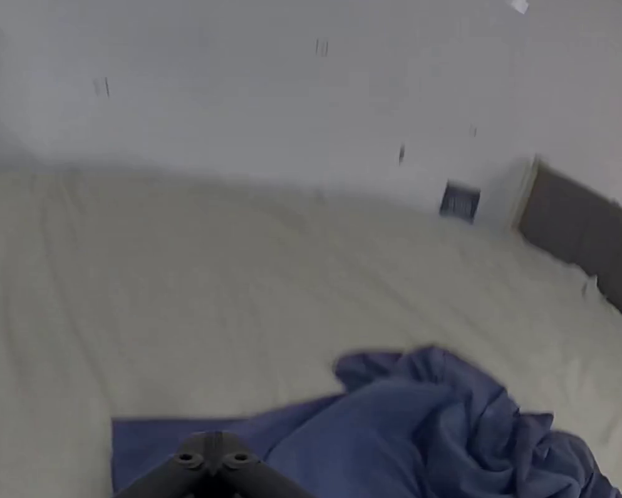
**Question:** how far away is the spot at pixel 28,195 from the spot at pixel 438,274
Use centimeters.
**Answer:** ~90.2 cm

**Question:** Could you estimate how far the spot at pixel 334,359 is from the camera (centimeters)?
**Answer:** ~42.1 cm

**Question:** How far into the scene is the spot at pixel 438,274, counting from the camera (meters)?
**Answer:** ~0.741 m

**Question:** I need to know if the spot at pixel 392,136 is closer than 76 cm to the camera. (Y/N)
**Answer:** N

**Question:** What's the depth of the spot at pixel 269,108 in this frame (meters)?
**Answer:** ~1.028 m

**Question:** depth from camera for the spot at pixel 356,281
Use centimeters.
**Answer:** ~61.2 cm

